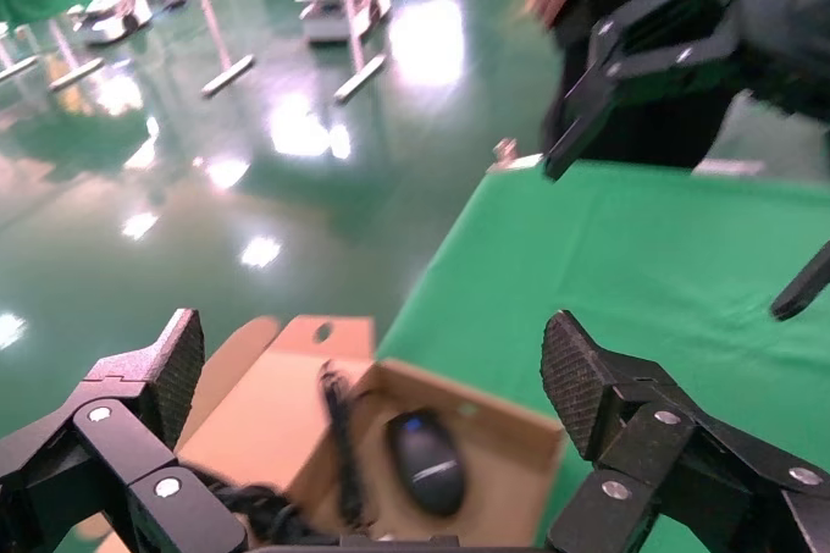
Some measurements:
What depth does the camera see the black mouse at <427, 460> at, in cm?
The estimated depth of the black mouse at <427, 460> from the camera is 45.2 cm.
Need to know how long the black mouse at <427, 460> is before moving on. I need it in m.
In real life, the black mouse at <427, 460> is about 0.096 m long.
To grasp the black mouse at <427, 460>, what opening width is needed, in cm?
The black mouse at <427, 460> is roughly 5.6 cm across.
